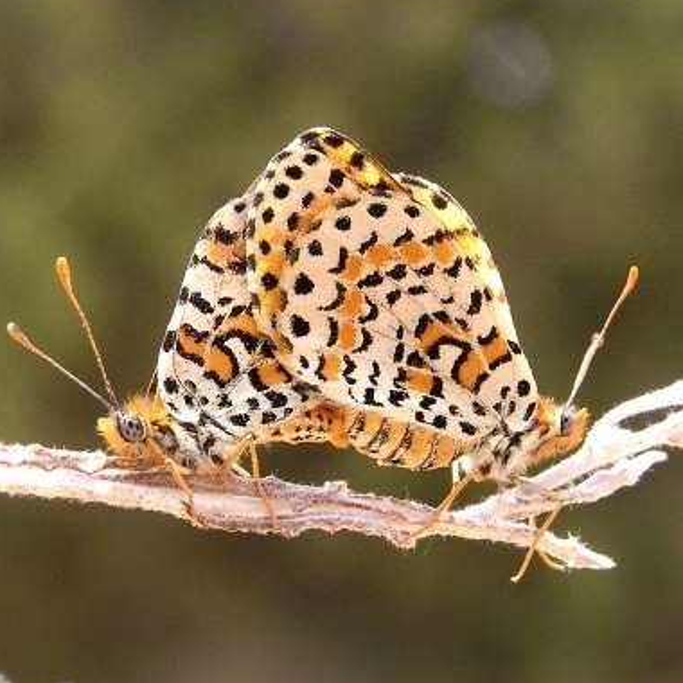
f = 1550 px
what depth is the mating butterfly pair at pixel [340, 333] at
83 millimeters

Check the length of the mating butterfly pair at pixel [340, 333].
32 millimeters

